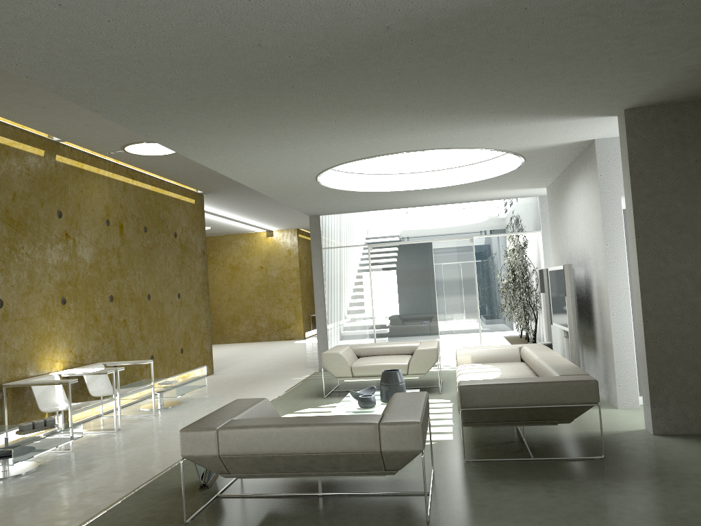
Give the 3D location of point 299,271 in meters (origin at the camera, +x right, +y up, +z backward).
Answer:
(-1.51, -0.25, -18.00)

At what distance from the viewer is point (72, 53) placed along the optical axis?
3.23 metres

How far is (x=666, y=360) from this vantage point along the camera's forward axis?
4.97m

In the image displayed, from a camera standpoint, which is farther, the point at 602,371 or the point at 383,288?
the point at 383,288

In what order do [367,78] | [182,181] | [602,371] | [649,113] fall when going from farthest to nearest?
1. [182,181]
2. [602,371]
3. [649,113]
4. [367,78]

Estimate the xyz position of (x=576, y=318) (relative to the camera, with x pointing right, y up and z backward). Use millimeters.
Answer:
(2404, -593, -6451)

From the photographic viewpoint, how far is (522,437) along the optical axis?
201 inches

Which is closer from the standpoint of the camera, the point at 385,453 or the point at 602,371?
the point at 385,453

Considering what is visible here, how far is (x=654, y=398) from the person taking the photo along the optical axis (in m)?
4.97

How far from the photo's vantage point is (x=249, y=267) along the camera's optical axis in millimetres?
18265

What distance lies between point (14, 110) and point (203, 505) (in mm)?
4283

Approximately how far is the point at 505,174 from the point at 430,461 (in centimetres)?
440

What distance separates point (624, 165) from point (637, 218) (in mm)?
484

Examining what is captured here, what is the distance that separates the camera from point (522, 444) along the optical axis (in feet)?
16.2

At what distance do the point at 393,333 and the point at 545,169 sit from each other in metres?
3.96

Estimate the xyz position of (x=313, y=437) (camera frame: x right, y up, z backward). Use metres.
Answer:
(-0.22, -1.02, -3.55)

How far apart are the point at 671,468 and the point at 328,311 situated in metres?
6.96

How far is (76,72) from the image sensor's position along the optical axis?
3499mm

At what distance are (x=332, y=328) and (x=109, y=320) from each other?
3.89 metres

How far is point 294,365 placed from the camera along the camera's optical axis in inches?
455

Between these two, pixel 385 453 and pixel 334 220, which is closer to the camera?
pixel 385 453

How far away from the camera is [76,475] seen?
16.1 ft

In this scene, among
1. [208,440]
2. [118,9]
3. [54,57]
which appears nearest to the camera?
[118,9]
